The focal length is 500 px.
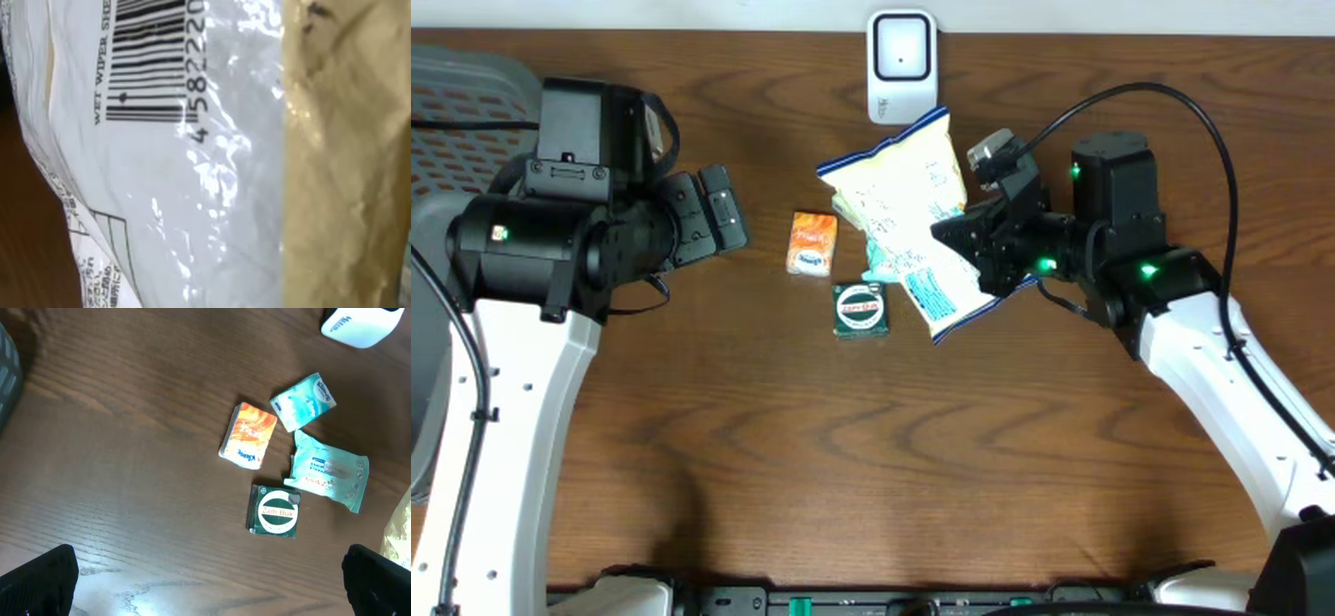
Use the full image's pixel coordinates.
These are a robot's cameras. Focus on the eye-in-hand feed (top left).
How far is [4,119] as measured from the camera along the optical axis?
0.50m

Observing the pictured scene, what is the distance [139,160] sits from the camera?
7.8 centimetres

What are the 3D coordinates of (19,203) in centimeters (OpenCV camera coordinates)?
(-16.1, 4.3, 43.4)

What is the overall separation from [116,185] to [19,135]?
433 millimetres

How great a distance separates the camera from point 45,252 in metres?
0.40

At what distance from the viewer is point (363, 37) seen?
0.203ft

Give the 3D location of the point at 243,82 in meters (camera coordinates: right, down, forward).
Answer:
(0.005, -0.009, 0.066)

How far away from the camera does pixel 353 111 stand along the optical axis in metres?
0.06

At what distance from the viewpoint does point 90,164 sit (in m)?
0.09

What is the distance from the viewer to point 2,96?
0.50 meters

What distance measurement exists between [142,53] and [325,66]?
2.9cm

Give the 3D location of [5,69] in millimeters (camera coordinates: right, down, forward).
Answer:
(-191, -80, 484)

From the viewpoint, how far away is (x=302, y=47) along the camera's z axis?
62 mm

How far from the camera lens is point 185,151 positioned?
7.1 cm
